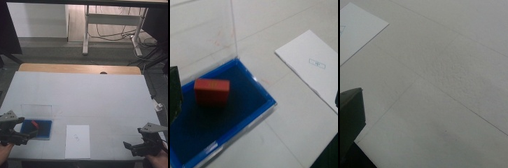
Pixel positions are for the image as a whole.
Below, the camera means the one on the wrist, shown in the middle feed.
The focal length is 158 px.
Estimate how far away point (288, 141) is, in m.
0.195
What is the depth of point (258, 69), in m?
0.238
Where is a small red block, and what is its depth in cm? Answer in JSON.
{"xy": [212, 93], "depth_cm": 15.6}
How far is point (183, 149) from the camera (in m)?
0.154
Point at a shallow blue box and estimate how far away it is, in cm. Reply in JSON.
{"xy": [218, 125], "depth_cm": 17.2}
